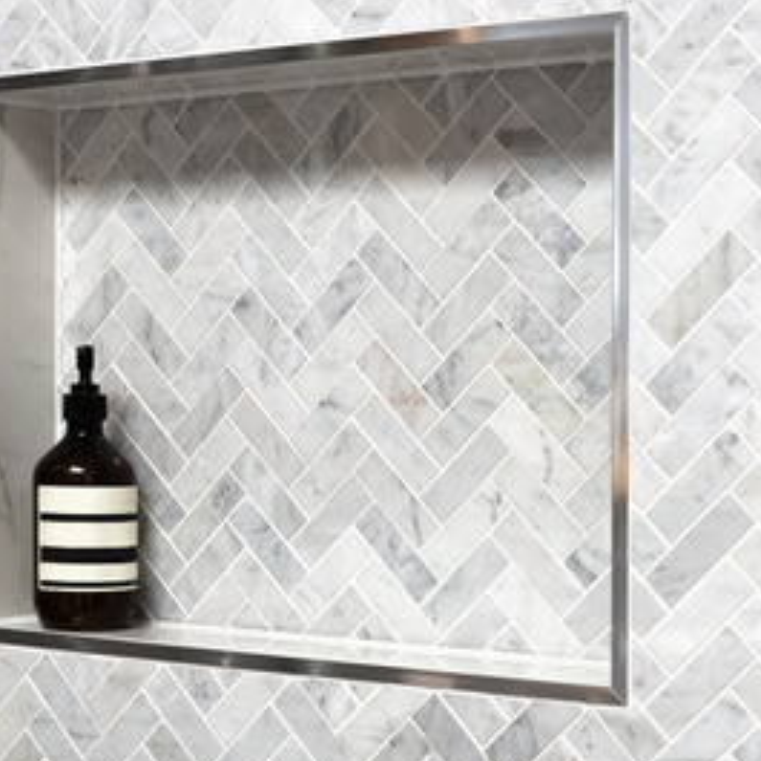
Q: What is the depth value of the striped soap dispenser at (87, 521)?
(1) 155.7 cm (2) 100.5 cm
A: (1)
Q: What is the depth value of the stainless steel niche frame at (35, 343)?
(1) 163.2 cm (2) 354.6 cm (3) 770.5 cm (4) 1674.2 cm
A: (1)
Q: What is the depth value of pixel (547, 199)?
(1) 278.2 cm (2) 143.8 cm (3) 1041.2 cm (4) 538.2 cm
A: (2)
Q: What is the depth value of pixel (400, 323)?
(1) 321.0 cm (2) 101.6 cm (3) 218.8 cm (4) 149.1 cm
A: (4)
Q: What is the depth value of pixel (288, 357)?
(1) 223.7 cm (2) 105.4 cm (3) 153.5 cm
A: (3)
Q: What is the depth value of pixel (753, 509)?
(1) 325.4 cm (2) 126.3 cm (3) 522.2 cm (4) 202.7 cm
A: (2)
